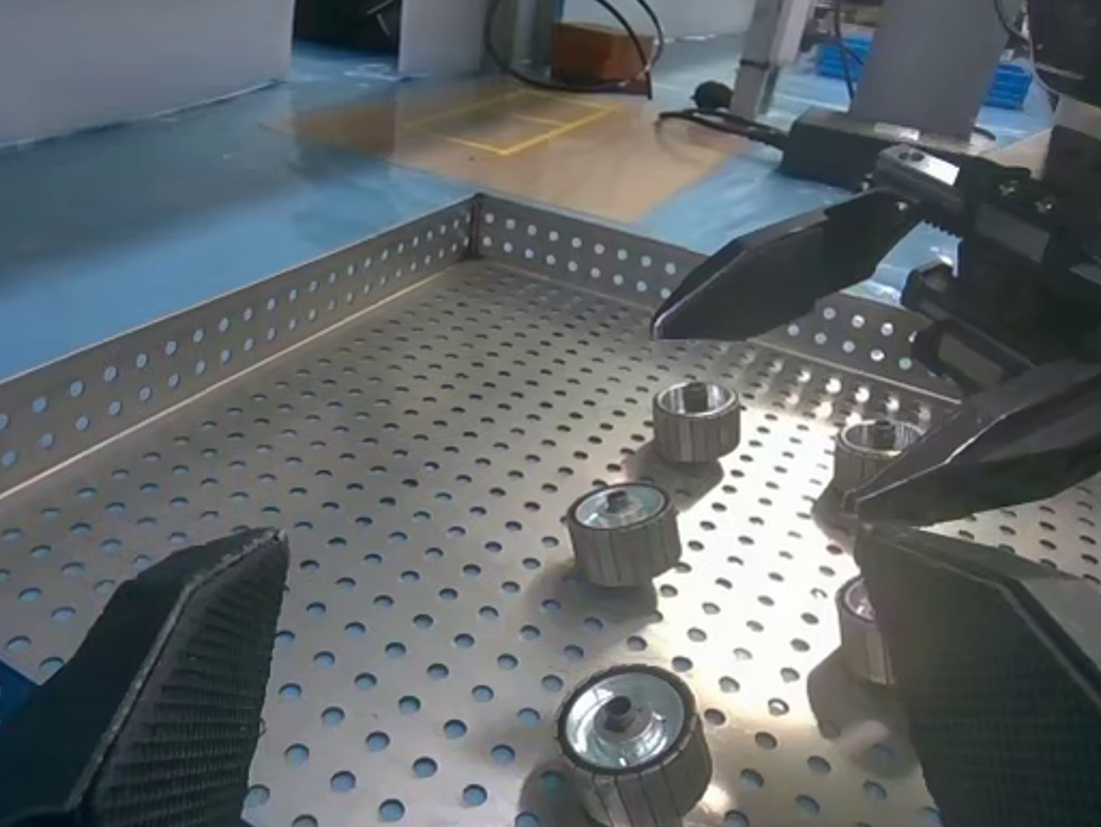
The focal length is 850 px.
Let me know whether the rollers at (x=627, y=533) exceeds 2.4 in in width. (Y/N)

N

